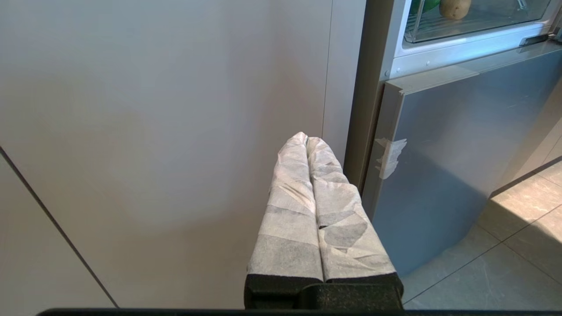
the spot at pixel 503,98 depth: 0.68 metres
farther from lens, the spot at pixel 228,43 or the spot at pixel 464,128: the spot at pixel 464,128
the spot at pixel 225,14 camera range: 0.38 metres
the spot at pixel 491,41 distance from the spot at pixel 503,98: 0.14 metres
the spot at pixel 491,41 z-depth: 0.65 metres
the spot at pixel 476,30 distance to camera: 0.63 metres
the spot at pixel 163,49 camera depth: 0.37 metres
